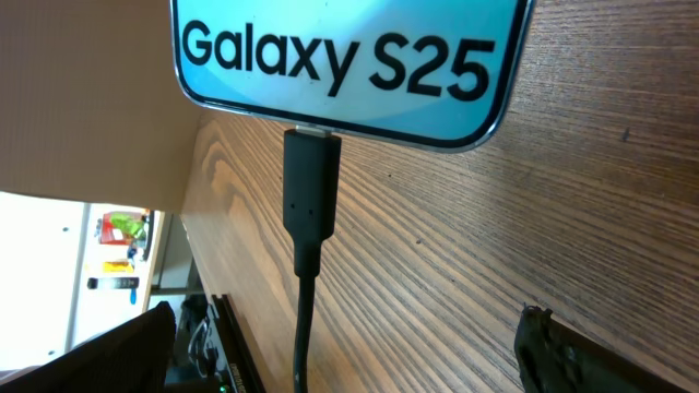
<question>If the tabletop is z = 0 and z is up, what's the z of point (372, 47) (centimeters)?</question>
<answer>Its height is 11.1cm.</answer>
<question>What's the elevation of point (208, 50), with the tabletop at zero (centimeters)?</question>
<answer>It's 13.0cm up.</answer>
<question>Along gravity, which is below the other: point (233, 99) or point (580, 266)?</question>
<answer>Point (580, 266) is lower.</answer>
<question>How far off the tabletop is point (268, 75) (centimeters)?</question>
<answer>It's 12.1cm up.</answer>
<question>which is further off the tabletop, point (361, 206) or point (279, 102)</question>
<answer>Point (279, 102) is higher.</answer>
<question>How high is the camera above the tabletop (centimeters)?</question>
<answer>The camera is at 14.5cm.</answer>
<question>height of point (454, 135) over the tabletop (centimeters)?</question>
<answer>It's 9.9cm up.</answer>
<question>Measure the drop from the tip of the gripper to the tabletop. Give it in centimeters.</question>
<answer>The drop is 8.7cm.</answer>
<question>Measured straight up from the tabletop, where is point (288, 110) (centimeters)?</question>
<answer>Its height is 11.6cm.</answer>
